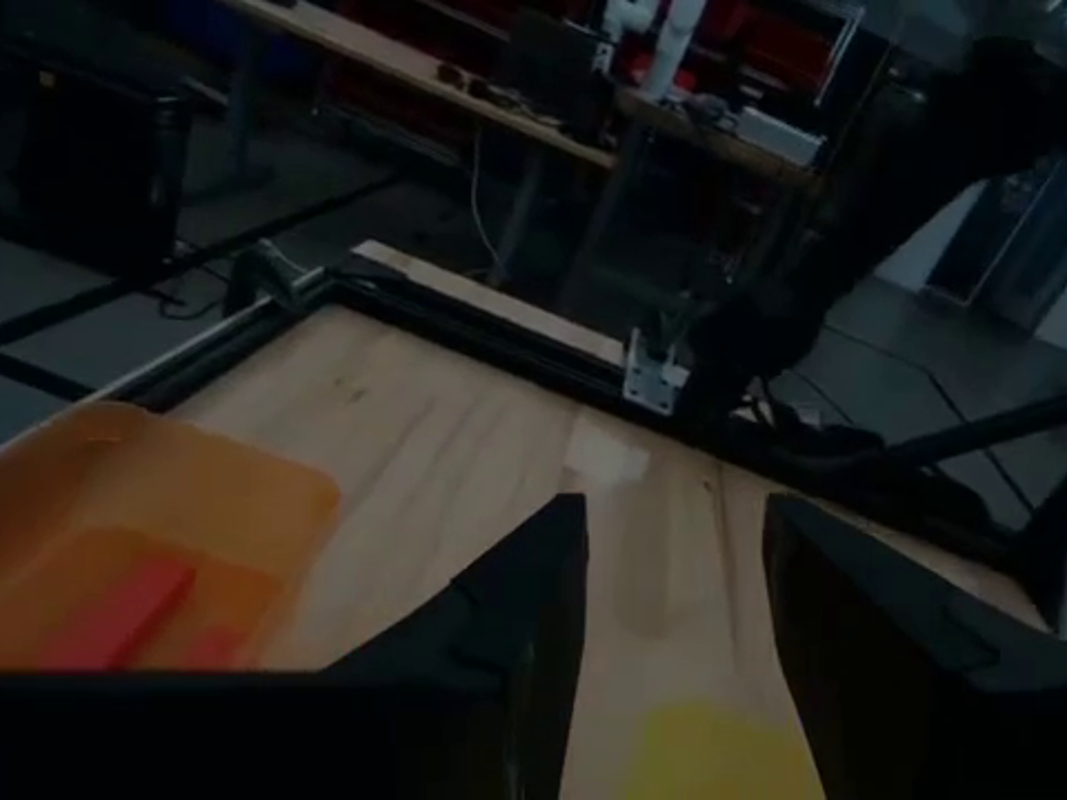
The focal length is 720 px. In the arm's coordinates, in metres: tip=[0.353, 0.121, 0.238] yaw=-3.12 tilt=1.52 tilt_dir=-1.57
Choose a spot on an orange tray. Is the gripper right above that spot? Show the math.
Orange tray: pixel (101, 523)
Going straight down, the gripper lands: below the picture
Error right in the picture ≈ -0.205 m
Error up in the picture ≈ 0.209 m
Picture right, in the arm's axes = (cos(yaw), sin(yaw)) = (cos(-3.12), sin(-3.12)) = (-1.000, -0.022)
Picture up, in the arm's axes = (-sin(yaw), cos(yaw)) = (0.022, -1.000)
Move = error right × picture right + error up × picture up = -0.205 × (-1.000, -0.022) + 0.209 × (0.022, -1.000) = (0.210, -0.204) m
Goal = tip + move = (0.353, 0.121) + (0.210, -0.204) = (0.563, -0.083) m
Distance to move = √(0.210² + (-0.204)²) = 0.293 m
Lined up (within 0.02 m)? 0.293 ≥ 0.02, so no
